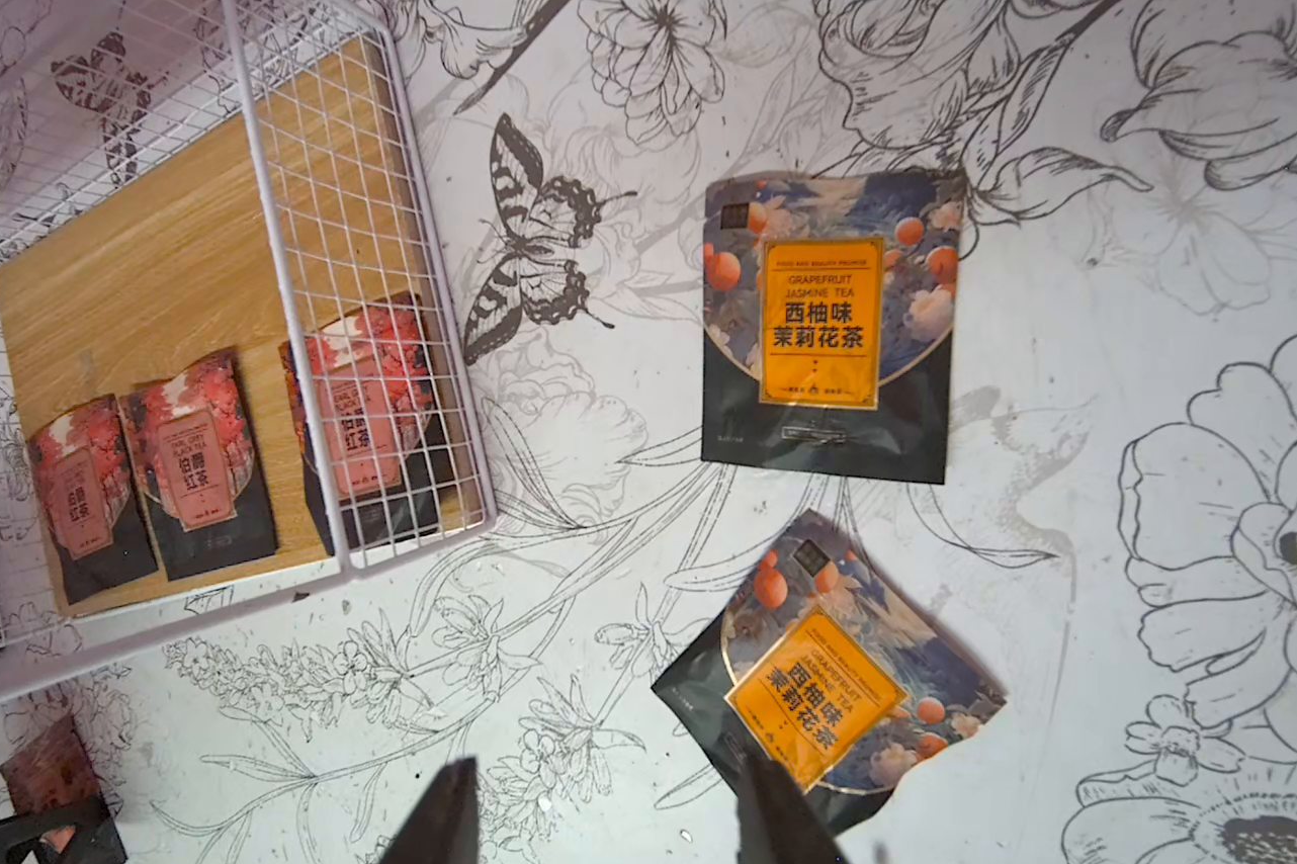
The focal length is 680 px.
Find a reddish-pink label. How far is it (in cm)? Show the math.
Pixel: (189, 438)
Endpoints: (177, 418), (208, 523)
Span in pixels = √((208 − 177)² + (523 − 418)²) = 109 px
Actual span ≈ 4.9 cm
Depth = focal length × actual span ÷ span in pixels = 680 × 4.9 ÷ 109 = 30.6 cm
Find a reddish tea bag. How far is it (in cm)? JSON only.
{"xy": [209, 510], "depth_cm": 32.3}
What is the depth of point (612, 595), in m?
0.261
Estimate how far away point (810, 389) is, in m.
0.221
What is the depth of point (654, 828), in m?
0.260
